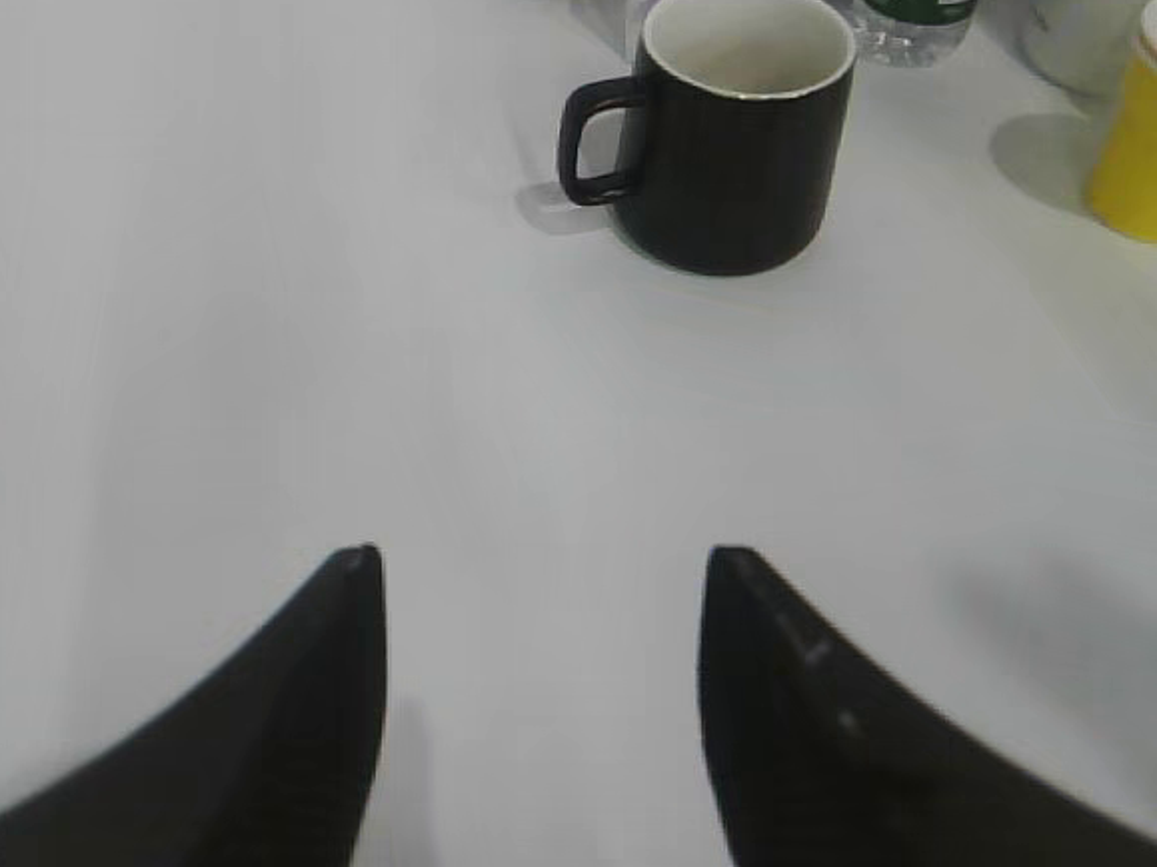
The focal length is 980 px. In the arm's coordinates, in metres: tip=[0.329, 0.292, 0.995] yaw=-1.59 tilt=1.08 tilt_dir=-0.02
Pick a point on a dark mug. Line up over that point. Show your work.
Dark mug: at (760, 146)
Spot straight below the gripper: below the image
Offset right in the image ≈ 0.085 m
Offset up in the image ≈ 0.246 m
Image right, in the arm's axes = (cos(yaw), sin(yaw)) = (cos(-1.59), sin(-1.59)) = (-0.019, -1.000)
Image up, in the arm's axes = (-sin(yaw), cos(yaw)) = (1.000, -0.019)
Move = offset right * image right + offset up * image up = 0.085 * (-0.019, -1.000) + 0.246 * (1.000, -0.019) = (0.244, -0.090) m
Goal = tip + move = (0.329, 0.292) + (0.244, -0.090) = (0.573, 0.202) m
Distance to move = sqrt(0.244^2 + (-0.090)^2) = 0.260 m
Lined up before the move (within 0.02 m)? 0.260 >= 0.02, so no
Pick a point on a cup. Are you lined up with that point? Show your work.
Cup: at (1124, 182)
Spot straight below the gripper: below the image
Offset right in the image ≈ 0.249 m
Offset up in the image ≈ 0.278 m
Image right, in the arm's axes = (cos(yaw), sin(yaw)) = (cos(-1.59), sin(-1.59)) = (-0.019, -1.000)
Image up, in the arm's axes = (-sin(yaw), cos(yaw)) = (1.000, -0.019)
Move = offset right * image right + offset up * image up = 0.249 * (-0.019, -1.000) + 0.278 * (1.000, -0.019) = (0.273, -0.254) m
Goal = tip + move = (0.329, 0.292) + (0.273, -0.254) = (0.602, 0.038) m
Distance to move = sqrt(0.273^2 + (-0.254)^2) = 0.373 m
Lined up (within 0.02 m)? 0.373 >= 0.02, so no
